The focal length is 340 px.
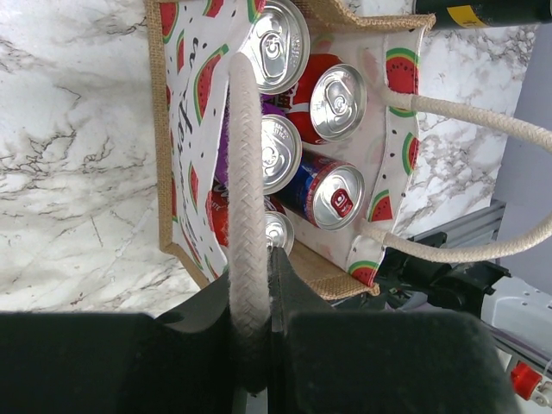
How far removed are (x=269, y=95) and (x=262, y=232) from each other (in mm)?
159

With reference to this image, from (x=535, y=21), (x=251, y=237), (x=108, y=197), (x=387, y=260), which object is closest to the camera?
(x=251, y=237)

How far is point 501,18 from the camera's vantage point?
0.33m

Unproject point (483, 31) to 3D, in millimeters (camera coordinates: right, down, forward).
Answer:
(297, -262, 487)

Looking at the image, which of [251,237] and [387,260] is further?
[387,260]

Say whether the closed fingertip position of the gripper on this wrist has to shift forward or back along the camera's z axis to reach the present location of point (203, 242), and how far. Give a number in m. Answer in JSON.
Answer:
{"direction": "forward", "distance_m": 0.050}

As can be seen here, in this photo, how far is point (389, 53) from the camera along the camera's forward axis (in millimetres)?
231

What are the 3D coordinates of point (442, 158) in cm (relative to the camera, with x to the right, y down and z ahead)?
(26.2, -8.6, 54.0)

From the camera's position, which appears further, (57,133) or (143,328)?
(57,133)

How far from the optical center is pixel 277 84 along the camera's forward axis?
0.21 meters

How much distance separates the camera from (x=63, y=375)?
0.03 meters

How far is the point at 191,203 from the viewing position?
0.21 m

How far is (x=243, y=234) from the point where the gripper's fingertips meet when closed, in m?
0.06

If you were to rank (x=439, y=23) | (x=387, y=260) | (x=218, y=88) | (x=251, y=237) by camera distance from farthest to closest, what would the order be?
1. (x=387, y=260)
2. (x=439, y=23)
3. (x=218, y=88)
4. (x=251, y=237)

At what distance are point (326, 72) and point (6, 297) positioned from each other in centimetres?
30.4

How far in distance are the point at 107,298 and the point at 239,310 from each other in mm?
293

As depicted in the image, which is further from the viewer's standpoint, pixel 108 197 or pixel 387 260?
pixel 387 260

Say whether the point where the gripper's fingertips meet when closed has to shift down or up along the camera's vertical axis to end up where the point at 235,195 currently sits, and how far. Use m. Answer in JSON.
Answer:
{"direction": "up", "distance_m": 0.023}

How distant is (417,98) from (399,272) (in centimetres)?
37.9

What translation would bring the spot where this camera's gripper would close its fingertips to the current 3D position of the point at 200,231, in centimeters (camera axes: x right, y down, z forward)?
(-3.9, -0.7, 4.9)

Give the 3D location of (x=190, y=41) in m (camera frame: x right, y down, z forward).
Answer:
(-0.057, -0.109, 0.215)

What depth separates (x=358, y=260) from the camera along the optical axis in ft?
0.94

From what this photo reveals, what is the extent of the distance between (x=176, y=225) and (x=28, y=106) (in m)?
0.14

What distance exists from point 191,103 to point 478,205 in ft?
2.14

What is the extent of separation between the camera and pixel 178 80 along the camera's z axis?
0.758 feet

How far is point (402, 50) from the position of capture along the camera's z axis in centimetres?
22.2

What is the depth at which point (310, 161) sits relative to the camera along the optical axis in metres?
0.25
